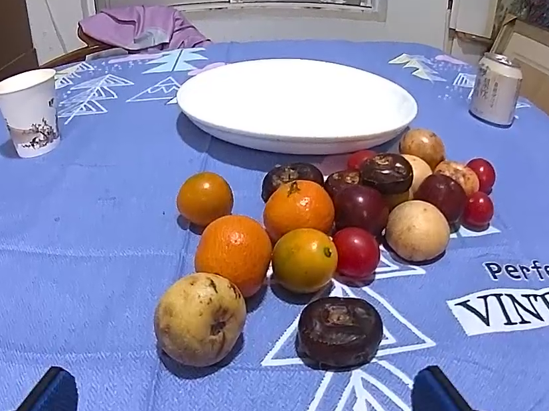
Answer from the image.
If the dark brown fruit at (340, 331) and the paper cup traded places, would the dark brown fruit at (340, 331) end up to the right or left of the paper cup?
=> left
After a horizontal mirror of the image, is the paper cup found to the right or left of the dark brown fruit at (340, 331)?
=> right
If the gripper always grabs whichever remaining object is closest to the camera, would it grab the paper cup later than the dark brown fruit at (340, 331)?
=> yes
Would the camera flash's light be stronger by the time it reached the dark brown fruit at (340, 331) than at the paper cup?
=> yes
